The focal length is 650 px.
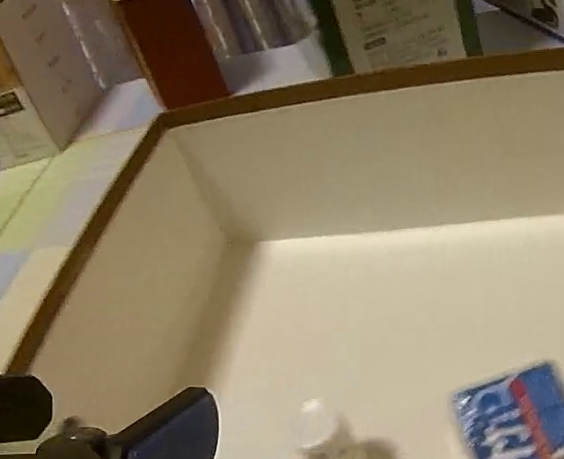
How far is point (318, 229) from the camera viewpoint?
0.445 m

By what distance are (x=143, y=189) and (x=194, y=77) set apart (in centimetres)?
27.3

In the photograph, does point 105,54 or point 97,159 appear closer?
point 97,159

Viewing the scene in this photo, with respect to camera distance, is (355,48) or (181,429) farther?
(355,48)

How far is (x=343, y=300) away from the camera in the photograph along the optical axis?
40.2cm

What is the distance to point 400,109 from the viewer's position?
361 mm

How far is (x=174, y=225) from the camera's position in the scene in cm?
42.2

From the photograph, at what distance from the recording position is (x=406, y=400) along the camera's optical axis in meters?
0.335

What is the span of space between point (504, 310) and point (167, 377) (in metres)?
0.204

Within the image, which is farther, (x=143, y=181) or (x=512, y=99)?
(x=143, y=181)

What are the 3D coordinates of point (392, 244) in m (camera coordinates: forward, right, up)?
(0.420, 0.071, -0.010)

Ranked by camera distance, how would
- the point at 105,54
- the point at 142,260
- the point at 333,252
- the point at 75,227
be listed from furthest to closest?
the point at 105,54, the point at 75,227, the point at 333,252, the point at 142,260

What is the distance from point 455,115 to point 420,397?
15.6 cm

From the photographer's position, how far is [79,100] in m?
0.755

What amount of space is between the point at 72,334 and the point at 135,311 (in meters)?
0.055

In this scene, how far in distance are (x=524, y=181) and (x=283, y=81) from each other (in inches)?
13.20

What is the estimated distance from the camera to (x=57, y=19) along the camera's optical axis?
2.358ft

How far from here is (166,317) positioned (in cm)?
40.3

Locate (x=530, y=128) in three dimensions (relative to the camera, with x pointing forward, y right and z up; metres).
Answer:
(0.345, 0.136, 0.057)

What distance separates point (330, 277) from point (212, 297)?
0.280 ft

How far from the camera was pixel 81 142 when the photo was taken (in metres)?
0.716

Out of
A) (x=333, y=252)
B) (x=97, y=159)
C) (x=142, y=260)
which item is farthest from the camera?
(x=97, y=159)

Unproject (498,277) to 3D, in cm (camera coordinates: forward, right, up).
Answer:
(36.9, 12.5, -2.8)
